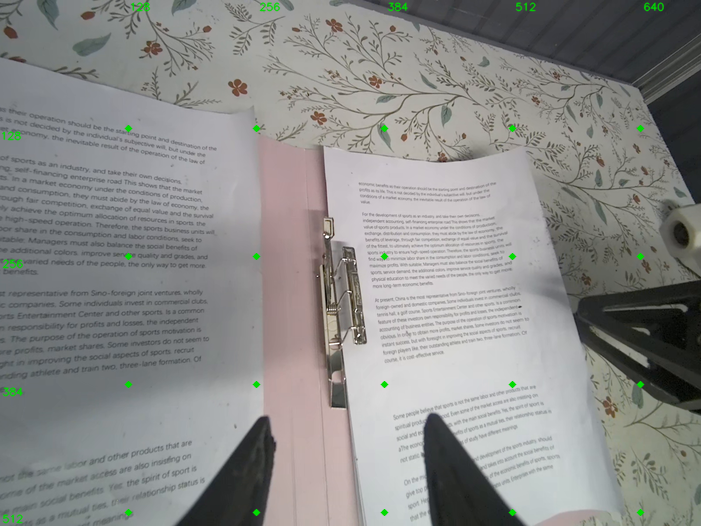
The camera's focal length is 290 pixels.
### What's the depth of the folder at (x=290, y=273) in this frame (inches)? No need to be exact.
9 inches

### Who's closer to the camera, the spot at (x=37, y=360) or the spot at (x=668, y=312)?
the spot at (x=37, y=360)

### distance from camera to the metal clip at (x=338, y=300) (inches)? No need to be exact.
9 inches

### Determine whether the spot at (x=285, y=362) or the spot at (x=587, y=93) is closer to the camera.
the spot at (x=285, y=362)

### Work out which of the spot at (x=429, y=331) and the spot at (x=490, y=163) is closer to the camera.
the spot at (x=429, y=331)

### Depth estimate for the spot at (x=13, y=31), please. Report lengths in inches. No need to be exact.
8 inches

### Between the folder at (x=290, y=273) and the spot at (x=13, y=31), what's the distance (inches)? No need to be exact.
10 inches

